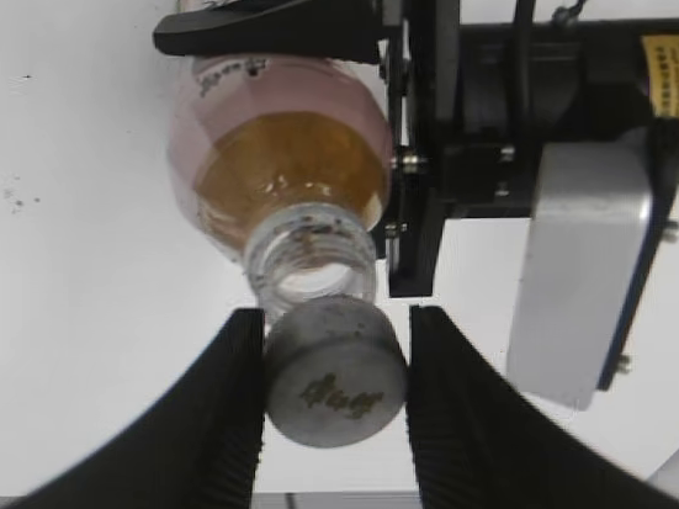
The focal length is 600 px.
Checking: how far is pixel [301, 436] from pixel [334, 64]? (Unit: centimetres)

10.4

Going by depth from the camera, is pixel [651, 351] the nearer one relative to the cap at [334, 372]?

No

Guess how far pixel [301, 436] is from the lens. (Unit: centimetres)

11.6

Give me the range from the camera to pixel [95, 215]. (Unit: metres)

0.354

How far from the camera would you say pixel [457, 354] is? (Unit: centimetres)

9.8

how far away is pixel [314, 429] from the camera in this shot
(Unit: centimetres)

11.5

